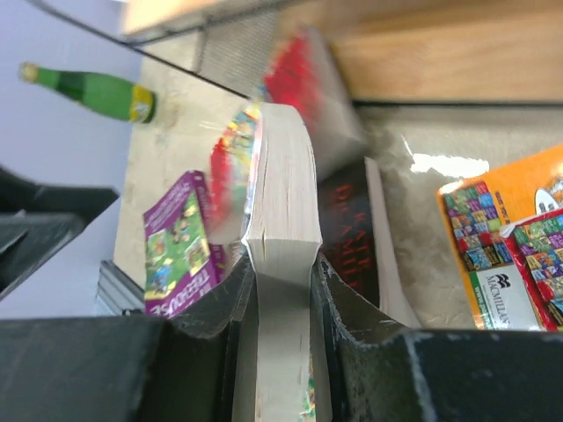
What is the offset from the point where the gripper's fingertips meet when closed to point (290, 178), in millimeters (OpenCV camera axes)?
(2, -33, -9)

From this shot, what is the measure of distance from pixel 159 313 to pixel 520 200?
418 millimetres

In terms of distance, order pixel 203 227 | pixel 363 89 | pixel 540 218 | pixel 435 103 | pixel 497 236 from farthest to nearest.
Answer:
pixel 203 227 > pixel 363 89 > pixel 435 103 > pixel 497 236 > pixel 540 218

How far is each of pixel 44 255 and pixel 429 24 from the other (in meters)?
0.327

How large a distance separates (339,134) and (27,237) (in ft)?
0.773

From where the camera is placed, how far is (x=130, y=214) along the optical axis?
65.5 centimetres

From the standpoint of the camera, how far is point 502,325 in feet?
0.108

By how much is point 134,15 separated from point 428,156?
244mm

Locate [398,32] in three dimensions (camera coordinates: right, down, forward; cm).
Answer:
(8.6, -14.4, 26.9)

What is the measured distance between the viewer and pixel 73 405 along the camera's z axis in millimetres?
29

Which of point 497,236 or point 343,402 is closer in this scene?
point 343,402

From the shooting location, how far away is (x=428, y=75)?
0.823ft

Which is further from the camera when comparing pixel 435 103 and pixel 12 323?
pixel 435 103

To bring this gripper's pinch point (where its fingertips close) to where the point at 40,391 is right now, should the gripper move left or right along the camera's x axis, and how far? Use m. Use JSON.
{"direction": "left", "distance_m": 0.020}

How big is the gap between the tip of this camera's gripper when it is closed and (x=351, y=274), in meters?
0.101

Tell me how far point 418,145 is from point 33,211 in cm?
35.1

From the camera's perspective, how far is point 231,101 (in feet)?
1.457

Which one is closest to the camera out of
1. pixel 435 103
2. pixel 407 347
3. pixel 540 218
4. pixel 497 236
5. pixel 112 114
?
pixel 407 347

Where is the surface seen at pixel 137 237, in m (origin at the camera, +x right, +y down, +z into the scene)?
(-0.274, 0.039, 0.625)

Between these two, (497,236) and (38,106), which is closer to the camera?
(497,236)

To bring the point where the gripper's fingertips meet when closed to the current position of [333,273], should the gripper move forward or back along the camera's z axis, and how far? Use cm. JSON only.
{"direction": "back", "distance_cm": 3.7}

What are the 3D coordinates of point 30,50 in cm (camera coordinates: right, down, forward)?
(-42.9, -27.5, 56.8)

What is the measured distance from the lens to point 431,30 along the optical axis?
0.823 ft

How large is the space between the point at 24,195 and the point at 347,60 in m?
0.323

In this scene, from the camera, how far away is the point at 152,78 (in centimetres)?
62.2

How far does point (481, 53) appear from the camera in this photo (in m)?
0.226

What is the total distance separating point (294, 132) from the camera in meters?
0.174
